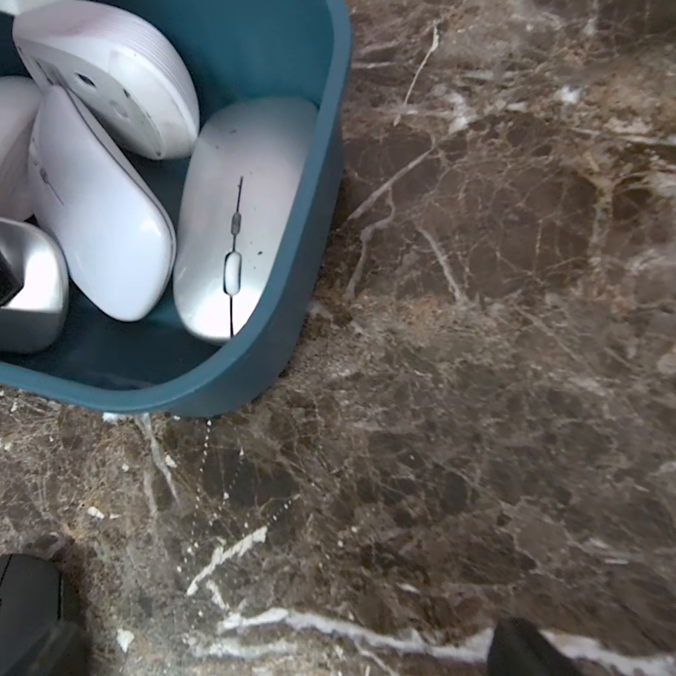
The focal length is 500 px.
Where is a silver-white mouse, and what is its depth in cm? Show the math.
Location: (253, 140)
Edge pixels: (195, 335), (267, 98)
Apparent size = √((267 - 195)² + (335 - 98)²) = 248 px
Real size ≈ 10.4 cm
Distance from the camera = focal length · real size / apparent size = 500 · 10.4 / 248 = 21.0 cm
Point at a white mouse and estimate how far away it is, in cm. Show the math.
Location: (105, 219)
Edge pixels: (53, 235), (136, 172)
Apparent size = √((136 - 53)² + (235 - 172)²) = 104 px
Real size ≈ 4.7 cm
Distance from the camera = focal length · real size / apparent size = 500 · 4.7 / 104 = 22.6 cm
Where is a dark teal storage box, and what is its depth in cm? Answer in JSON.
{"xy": [249, 7], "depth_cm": 19.7}
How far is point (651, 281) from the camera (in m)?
0.180
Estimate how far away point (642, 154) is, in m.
0.193
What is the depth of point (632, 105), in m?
0.199
